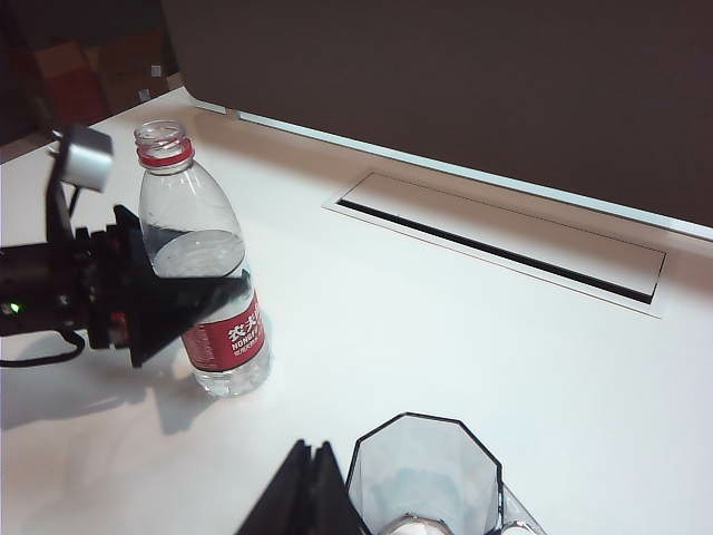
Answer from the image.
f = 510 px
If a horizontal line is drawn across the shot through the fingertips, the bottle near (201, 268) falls above it.
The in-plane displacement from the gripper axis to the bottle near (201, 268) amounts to 10 cm left and 9 cm down.
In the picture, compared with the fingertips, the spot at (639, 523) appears lower.
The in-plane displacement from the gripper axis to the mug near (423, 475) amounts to 4 cm right and 20 cm down.
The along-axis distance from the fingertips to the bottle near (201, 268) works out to 22 cm.
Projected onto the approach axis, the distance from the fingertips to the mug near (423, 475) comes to 14 cm.
